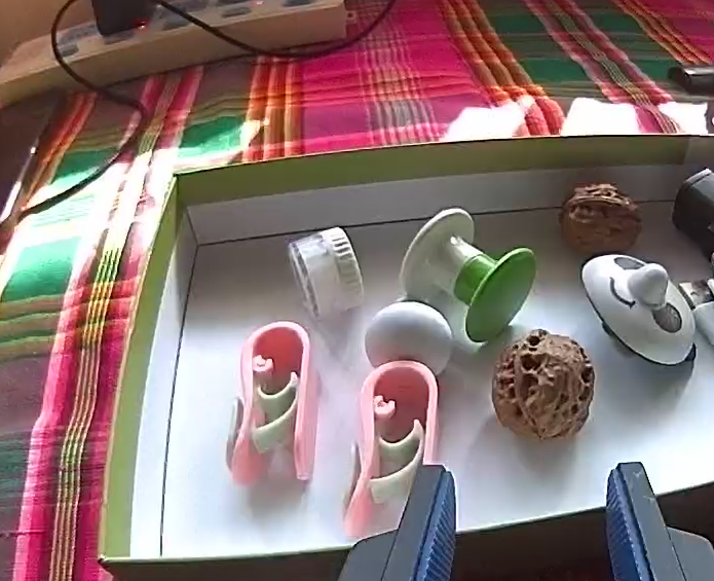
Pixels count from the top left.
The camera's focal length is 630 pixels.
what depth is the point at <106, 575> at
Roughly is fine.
16 cm

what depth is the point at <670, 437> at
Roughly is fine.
17 cm

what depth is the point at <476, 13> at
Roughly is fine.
42 cm

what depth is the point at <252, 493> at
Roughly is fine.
17 cm

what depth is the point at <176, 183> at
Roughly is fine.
23 cm

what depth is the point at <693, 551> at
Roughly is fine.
8 cm

